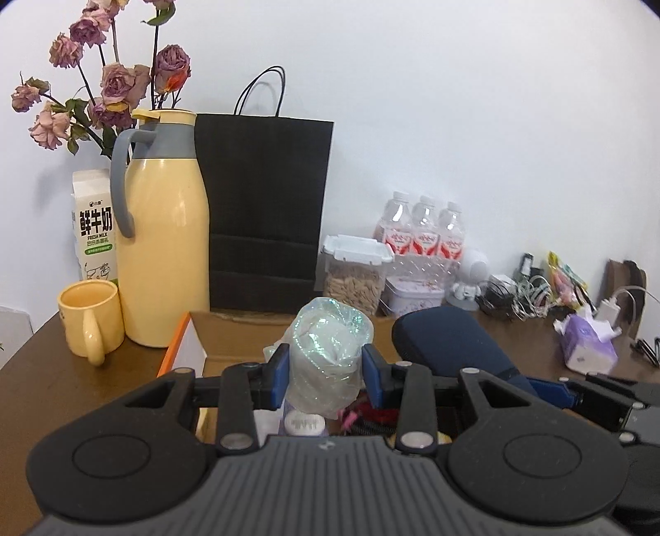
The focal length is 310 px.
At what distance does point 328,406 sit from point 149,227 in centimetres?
30.2

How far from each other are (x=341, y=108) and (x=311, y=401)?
553 millimetres

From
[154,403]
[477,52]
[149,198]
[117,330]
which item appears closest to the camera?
[154,403]

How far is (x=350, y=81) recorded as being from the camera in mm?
516

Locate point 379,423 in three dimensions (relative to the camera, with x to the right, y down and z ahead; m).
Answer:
(0.051, 0.145, 0.275)

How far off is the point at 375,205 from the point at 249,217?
265 mm

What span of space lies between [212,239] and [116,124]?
0.25 metres

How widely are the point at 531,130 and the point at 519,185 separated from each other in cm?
15.7

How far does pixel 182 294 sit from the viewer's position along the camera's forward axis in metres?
0.37

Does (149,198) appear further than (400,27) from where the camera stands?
No

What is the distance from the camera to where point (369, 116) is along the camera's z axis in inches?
21.55

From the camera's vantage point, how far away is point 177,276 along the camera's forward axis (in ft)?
1.18

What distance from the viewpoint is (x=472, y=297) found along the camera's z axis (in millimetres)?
665

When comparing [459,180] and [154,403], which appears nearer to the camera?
[154,403]

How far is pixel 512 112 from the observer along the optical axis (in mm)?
569

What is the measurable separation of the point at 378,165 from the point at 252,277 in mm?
328

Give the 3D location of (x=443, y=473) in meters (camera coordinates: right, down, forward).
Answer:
(0.023, 0.039, 0.049)

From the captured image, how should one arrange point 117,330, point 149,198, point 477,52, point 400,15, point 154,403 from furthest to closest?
point 477,52 → point 400,15 → point 117,330 → point 149,198 → point 154,403

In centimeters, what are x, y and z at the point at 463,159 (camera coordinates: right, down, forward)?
(29.8, -25.7, 60.0)

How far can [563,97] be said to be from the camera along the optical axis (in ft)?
1.84

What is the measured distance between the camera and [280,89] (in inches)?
19.93

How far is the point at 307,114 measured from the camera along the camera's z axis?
1.748ft
